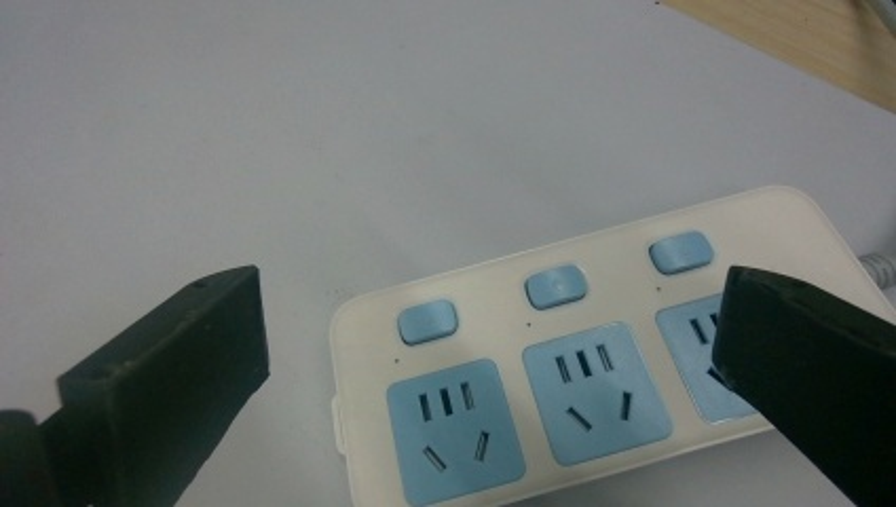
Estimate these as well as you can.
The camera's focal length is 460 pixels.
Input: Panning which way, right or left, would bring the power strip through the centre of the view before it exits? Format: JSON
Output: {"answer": "right"}
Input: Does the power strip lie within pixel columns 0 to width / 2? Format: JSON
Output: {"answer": "no"}
